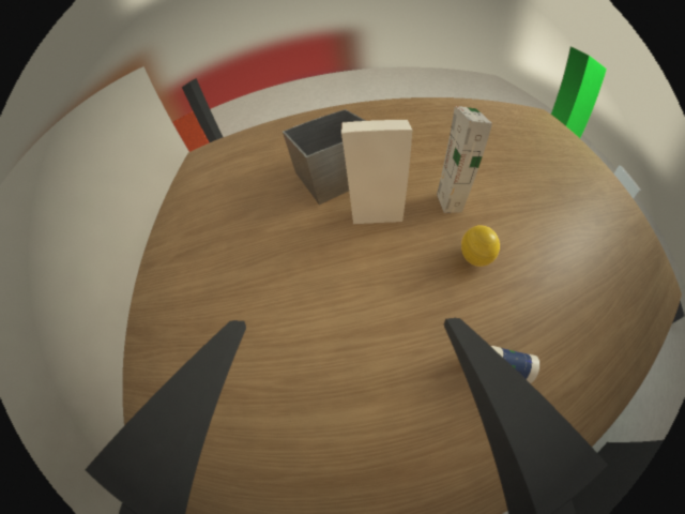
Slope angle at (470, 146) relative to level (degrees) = 90
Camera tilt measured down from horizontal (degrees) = 58
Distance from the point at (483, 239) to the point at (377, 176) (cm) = 18.5
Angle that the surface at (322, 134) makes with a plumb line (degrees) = 0
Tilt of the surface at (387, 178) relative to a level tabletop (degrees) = 90
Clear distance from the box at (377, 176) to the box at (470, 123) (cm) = 8.6
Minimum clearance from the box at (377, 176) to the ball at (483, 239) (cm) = 11.1
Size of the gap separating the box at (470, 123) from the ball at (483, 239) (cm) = 6.8
